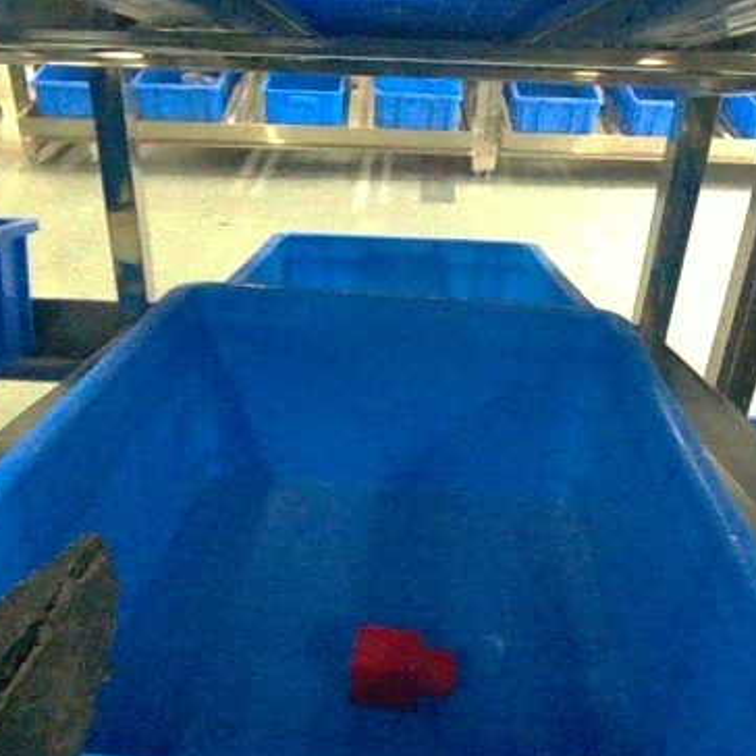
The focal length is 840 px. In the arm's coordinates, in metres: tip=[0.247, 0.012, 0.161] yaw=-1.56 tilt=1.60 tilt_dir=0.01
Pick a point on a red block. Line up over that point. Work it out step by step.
Red block: pixel (399, 665)
Going straight down, the gripper lands: below the image
Offset right in the image ≈ 0.005 m
Offset up in the image ≈ 0.252 m
Image right, in the arm's axes = (cos(yaw), sin(yaw)) = (cos(-1.56), sin(-1.56)) = (0.011, -1.000)
Image up, in the arm's axes = (-sin(yaw), cos(yaw)) = (1.000, 0.011)
Move = offset right × image right + offset up × image up = 0.005 × (0.011, -1.000) + 0.252 × (1.000, 0.011) = (0.252, -0.002) m
Goal = tip + move = (0.247, 0.012) + (0.252, -0.002) = (0.499, 0.010) m
Distance to move = √(0.252² + (-0.002)²) = 0.252 m
Lined up already (within 0.02 m)? 0.252 ≥ 0.02, so no
